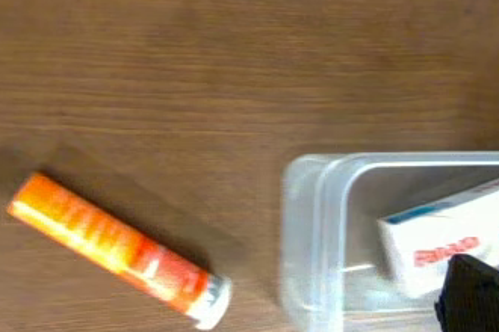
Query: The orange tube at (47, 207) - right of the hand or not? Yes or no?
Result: no
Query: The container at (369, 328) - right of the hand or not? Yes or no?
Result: yes
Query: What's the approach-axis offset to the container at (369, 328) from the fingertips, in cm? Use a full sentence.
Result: The axial distance from the jaws to the container at (369, 328) is 17.2 centimetres.
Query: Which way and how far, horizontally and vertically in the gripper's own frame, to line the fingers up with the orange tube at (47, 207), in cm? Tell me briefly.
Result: Shift 9.3 centimetres left and 10.5 centimetres down.
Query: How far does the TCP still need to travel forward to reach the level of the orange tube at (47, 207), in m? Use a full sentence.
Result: To be level with the orange tube at (47, 207), the gripper must still advance 0.162 metres.
